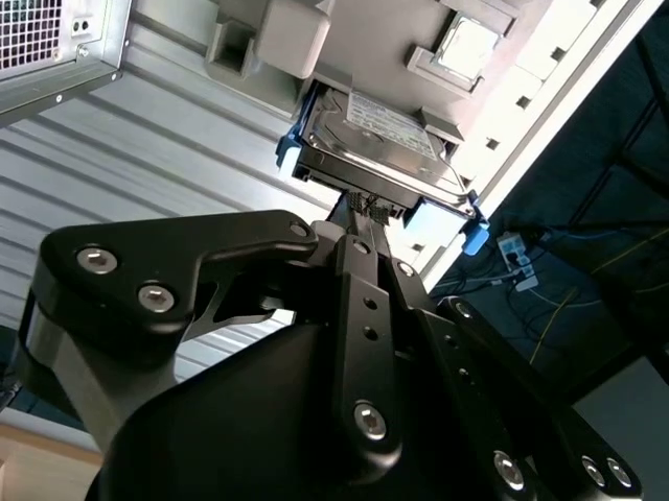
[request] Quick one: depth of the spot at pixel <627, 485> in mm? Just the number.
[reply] 79
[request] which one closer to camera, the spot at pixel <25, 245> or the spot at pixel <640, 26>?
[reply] spot at pixel <640, 26>
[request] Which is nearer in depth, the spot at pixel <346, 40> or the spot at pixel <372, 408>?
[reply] spot at pixel <372, 408>
